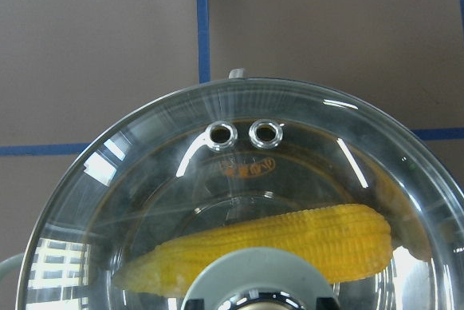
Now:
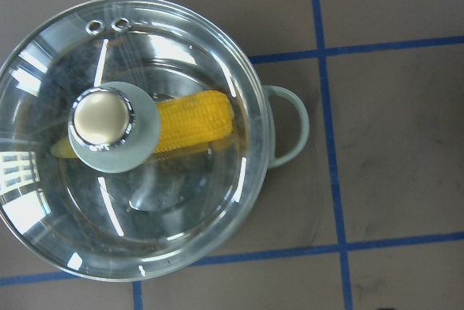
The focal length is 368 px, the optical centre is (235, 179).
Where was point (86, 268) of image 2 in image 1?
out of view
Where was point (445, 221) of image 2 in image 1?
out of view
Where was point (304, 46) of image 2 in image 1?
[454, 122]
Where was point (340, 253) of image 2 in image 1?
out of view
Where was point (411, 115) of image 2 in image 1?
out of view
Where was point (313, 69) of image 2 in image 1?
out of view
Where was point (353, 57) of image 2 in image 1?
out of view
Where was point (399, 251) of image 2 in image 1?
out of view
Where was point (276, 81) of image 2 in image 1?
hidden
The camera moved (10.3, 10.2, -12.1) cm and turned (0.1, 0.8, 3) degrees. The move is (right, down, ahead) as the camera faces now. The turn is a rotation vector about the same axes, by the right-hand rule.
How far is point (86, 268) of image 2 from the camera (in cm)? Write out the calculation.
In image 1: out of view, so can't triangulate
Estimated depth ≈ 30.5 cm
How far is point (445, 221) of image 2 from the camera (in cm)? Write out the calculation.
In image 1: out of view, so can't triangulate
Estimated depth ≈ 43.4 cm
